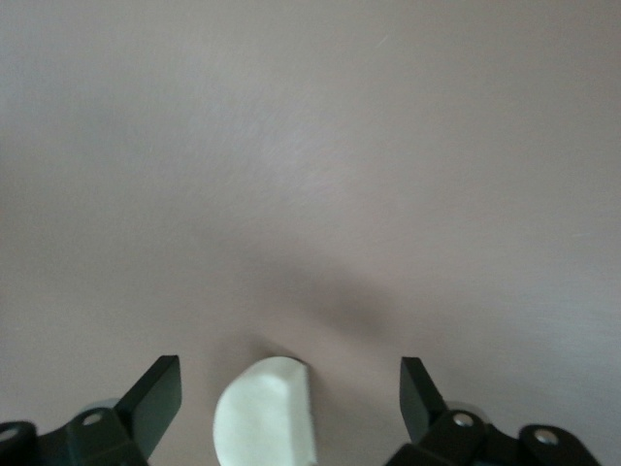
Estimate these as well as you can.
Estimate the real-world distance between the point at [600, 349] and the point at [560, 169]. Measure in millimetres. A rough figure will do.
Approx. 87 millimeters

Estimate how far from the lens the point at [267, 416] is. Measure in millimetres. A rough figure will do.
Approx. 178 millimeters

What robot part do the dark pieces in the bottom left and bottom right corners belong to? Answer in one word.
Gripper

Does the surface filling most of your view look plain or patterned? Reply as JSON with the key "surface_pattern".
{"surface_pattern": "plain"}

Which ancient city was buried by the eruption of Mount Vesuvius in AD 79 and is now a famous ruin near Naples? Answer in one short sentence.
The city was Pompeii.

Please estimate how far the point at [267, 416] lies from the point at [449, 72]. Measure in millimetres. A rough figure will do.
Approx. 190 millimeters

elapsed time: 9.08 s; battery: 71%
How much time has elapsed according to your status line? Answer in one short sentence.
The elapsed time is 9.08 s.

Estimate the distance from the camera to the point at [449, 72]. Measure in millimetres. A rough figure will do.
Approx. 187 millimeters

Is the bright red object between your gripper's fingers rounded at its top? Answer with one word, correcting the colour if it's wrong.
White

